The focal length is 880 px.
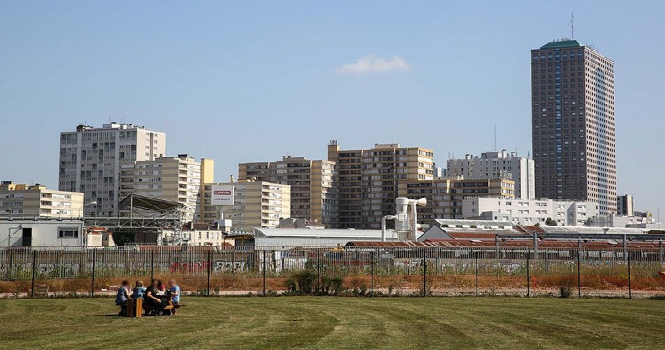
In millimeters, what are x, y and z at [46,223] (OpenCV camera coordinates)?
(-25522, 4307, 78562)

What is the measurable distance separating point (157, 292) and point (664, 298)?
2335 centimetres

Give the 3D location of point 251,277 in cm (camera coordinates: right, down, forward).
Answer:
(-439, 555, 4778)

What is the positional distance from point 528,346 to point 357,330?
5113mm

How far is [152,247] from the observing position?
66625mm

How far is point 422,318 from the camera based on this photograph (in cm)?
2862

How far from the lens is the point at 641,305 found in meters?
35.6

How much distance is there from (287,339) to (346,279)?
23.4m

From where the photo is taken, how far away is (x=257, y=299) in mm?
38625

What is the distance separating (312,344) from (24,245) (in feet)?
202

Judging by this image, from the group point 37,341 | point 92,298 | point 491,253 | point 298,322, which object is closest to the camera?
point 37,341

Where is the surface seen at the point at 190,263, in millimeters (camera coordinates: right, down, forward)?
(-8107, 5022, 50250)

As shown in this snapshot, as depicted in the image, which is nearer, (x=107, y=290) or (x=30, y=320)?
(x=30, y=320)

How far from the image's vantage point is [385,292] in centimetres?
4312

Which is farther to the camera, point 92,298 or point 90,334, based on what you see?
point 92,298

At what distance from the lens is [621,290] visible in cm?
4600

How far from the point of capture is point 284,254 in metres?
57.6

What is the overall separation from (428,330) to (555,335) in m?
3.50

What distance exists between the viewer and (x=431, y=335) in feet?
78.4

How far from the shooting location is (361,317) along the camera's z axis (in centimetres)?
2877

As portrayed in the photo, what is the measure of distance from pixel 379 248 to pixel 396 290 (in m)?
11.8

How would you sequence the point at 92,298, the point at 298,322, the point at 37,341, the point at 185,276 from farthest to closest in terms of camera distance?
the point at 185,276
the point at 92,298
the point at 298,322
the point at 37,341
